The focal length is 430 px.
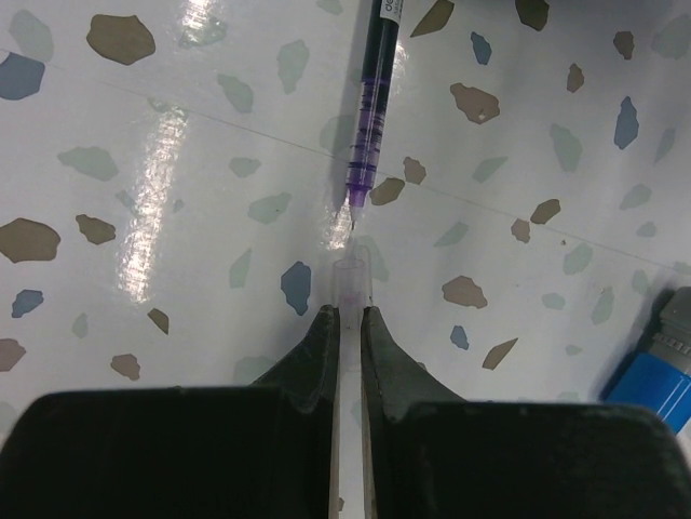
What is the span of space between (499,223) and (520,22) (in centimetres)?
7.4

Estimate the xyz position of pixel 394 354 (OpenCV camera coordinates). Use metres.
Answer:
(0.010, 0.021, 0.100)

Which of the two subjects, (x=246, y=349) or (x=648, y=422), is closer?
(x=648, y=422)

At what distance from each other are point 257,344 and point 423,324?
2.56 inches

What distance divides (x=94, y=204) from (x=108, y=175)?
11 mm

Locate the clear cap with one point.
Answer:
(353, 283)

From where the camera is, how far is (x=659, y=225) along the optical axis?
183 mm

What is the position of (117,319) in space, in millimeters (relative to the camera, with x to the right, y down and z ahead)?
(-82, 19, 146)

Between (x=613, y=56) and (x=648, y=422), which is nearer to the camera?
(x=648, y=422)

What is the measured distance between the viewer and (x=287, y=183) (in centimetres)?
14.9

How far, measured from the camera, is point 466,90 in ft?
0.508

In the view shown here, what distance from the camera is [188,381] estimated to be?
15.6 centimetres

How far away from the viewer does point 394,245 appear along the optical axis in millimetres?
161

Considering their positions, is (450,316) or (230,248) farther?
(450,316)

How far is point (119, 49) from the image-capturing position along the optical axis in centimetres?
13.1

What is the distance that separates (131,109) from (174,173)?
0.023m

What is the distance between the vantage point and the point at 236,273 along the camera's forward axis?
152mm

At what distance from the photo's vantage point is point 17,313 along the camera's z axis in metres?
0.140
